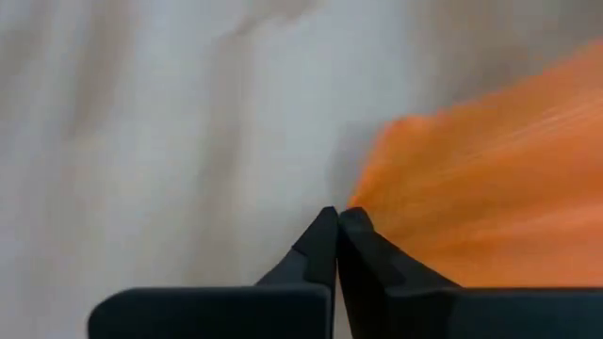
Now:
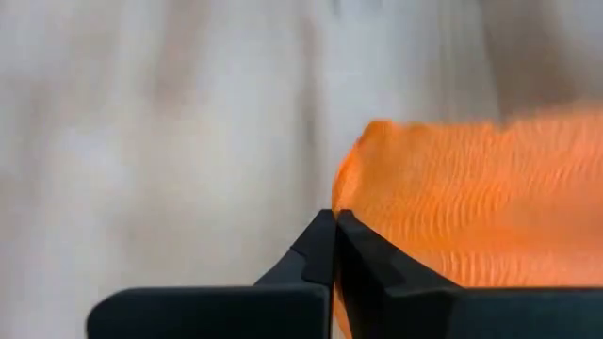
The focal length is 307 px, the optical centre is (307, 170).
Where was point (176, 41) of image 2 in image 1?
[107, 36]
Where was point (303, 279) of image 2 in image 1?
on the gripper
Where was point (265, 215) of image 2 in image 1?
[176, 242]
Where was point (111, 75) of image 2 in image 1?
[37, 72]
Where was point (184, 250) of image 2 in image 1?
[88, 277]
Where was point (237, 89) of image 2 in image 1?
[164, 94]
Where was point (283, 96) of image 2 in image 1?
[210, 104]
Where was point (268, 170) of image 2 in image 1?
[185, 190]
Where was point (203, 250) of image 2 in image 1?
[107, 279]
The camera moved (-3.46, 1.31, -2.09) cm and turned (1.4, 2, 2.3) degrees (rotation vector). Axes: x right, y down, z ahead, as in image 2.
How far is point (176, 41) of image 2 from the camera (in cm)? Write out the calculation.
In image 1: (107, 36)
Lens distortion: small
Corrected for the turn = (107, 36) rotated by (-1.4, -2, -2.3) degrees = (88, 50)
Shift in x = 88 − 176 = -88 px
Pixels from centre = 88 − 307 = -219 px
Depth = (focal length × move right − pixels from centre × move ahead) / shift = (307 × (-3.46) − (-219) × (-2.09)) / (-88) = (-1062.22 − 457.71) / (-88) = -1519.93 / (-88) = 17.3 cm
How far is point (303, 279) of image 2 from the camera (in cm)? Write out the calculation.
In image 1: it moves with the camera, so can't triangulate
Depth by eye ≈ 6.1 cm
